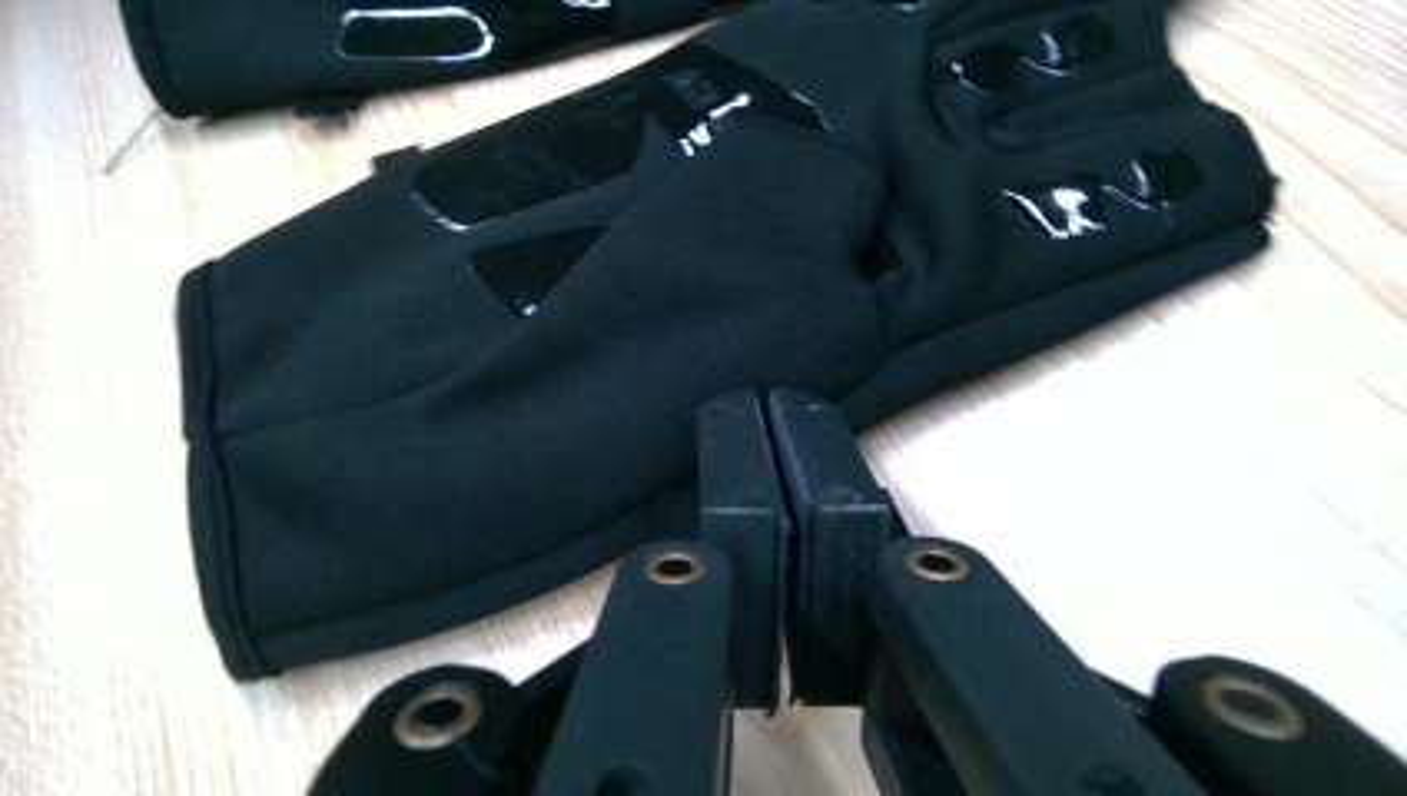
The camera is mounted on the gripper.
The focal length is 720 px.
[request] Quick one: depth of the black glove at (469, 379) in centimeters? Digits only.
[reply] 11.7
